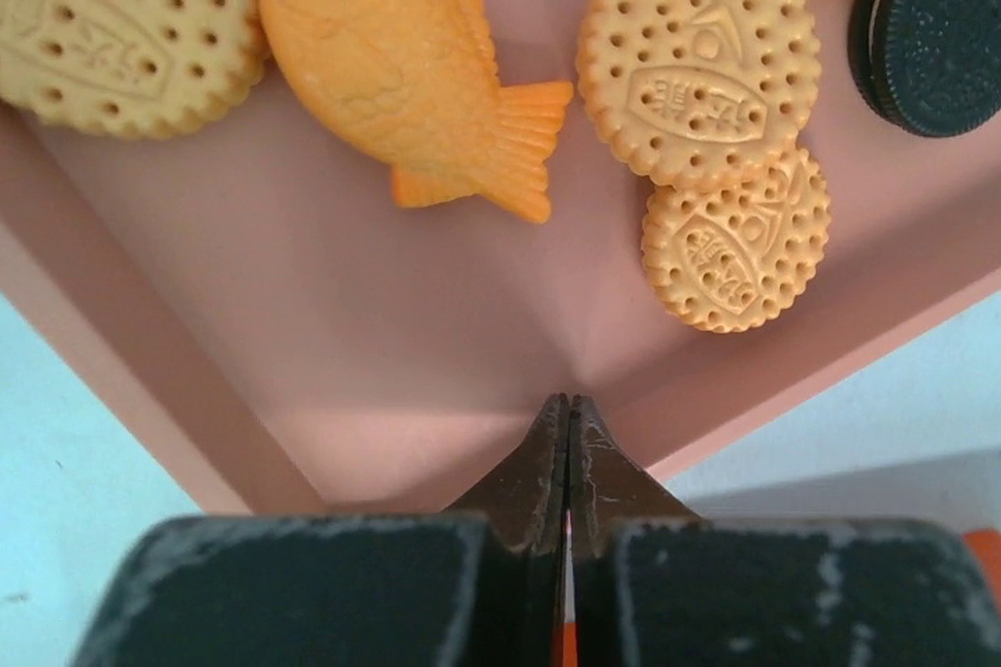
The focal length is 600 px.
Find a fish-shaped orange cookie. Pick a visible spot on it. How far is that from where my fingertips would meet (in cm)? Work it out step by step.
Where the fingertips would meet: pixel (570, 406), depth ≈ 14.9 cm
Fish-shaped orange cookie: pixel (387, 61), depth ≈ 9.6 cm
Forward = object depth - fingertip depth = 9.6 - 14.9 = -5.3 cm
Right of the fingertips ≈ -2.9 cm
Down from the fingertips ≈ -6.2 cm
Straight-line distance = sqrt(forward^2 + right^2 + down^2) = sqrt((-5.3)^2 + (-2.9)^2 + (-6.2)^2) = 8.7 cm
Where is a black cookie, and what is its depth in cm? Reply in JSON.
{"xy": [939, 52], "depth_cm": 13.2}
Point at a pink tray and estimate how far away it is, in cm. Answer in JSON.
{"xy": [324, 341], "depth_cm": 13.1}
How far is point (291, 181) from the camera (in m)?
0.12
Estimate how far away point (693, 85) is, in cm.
11.4
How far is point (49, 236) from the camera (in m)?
0.10
